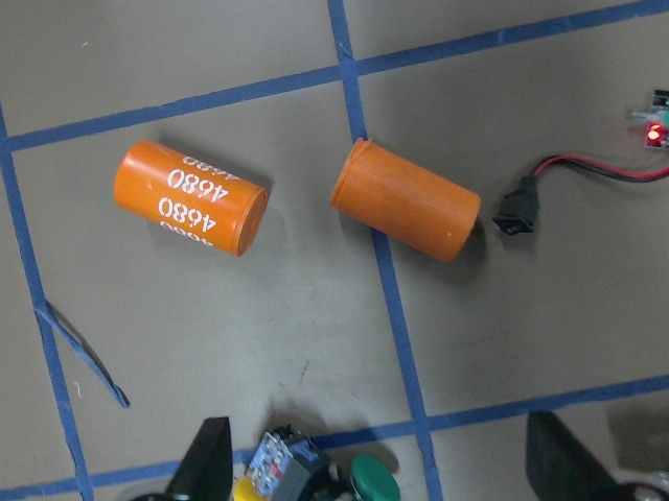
Looking at the gripper camera image, is the plain orange cylinder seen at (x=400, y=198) narrower than 0.02 m? Format: JSON
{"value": false}
Which way in the image, up or down, should the robot move the green button to put it at the plain orange cylinder? Format: JSON
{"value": "up"}
